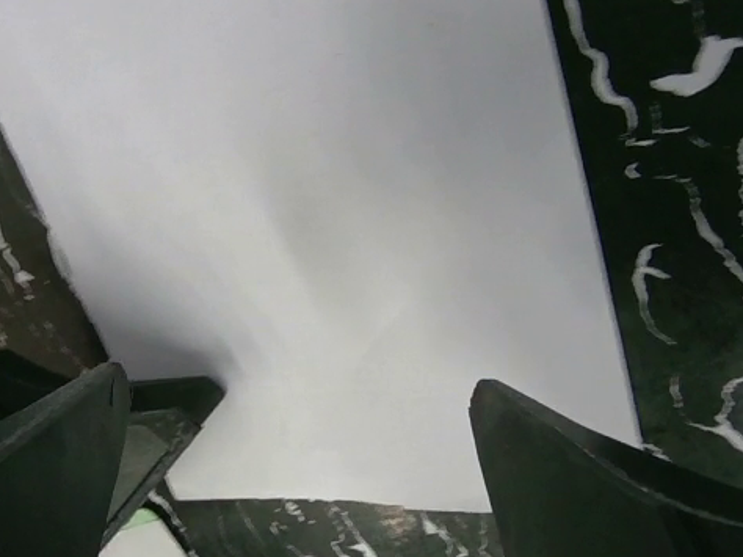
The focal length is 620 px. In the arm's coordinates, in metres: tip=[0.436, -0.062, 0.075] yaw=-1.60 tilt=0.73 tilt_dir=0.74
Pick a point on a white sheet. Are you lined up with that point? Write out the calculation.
White sheet: at (292, 140)
Where the gripper would land if it went straight down: (400, 309)
Gap right in the image: about -0.040 m
Gap up in the image: about 0.052 m
Image right, in the arm's axes = (cos(yaw), sin(yaw)) = (cos(-1.60), sin(-1.60)) = (-0.029, -1.000)
Image up, in the arm's axes = (-sin(yaw), cos(yaw)) = (1.000, -0.029)
Move = gap right * image right + gap up * image up = -0.040 * (-0.029, -1.000) + 0.052 * (1.000, -0.029) = (0.053, 0.038) m
Goal = tip + move = (0.436, -0.062) + (0.053, 0.038) = (0.489, -0.024) m
Length of the move = sqrt(0.053^2 + 0.038^2) = 0.065 m
Lined up (within 0.02 m)? 0.065 >= 0.02, so no
